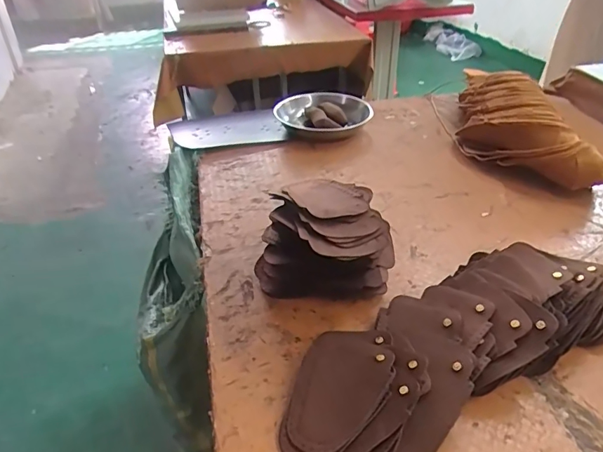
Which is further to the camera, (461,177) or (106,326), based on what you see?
(106,326)

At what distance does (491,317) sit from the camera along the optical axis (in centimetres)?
48.5

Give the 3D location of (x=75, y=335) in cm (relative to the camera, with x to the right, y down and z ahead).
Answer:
(-71.8, 34.9, 147.4)

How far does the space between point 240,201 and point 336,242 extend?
295mm

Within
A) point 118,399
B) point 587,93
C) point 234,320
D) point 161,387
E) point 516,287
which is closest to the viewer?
point 516,287

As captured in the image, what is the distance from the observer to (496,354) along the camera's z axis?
1.500 feet

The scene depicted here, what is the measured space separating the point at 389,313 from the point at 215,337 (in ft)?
0.663

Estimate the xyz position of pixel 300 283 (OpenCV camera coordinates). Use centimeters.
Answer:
(-0.1, 6.8, 55.3)

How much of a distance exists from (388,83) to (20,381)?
1.864 meters

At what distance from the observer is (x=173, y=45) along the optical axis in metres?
1.495

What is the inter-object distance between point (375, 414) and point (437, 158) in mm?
564

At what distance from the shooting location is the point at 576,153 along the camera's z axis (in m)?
0.739

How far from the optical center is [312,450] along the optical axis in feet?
1.349

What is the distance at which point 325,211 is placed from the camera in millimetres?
537

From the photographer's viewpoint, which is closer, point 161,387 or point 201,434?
point 161,387

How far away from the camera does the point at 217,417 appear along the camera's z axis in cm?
45.0

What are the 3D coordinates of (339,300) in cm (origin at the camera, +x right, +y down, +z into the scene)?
(4.7, 9.1, 57.0)

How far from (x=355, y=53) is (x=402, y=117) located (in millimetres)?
690

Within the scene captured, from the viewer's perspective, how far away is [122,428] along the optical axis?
127.0cm

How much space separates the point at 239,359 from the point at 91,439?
1.006 metres

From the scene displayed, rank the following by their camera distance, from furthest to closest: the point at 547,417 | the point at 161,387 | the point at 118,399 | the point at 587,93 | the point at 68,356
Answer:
the point at 68,356
the point at 118,399
the point at 587,93
the point at 161,387
the point at 547,417

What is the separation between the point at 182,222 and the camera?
2.450 ft
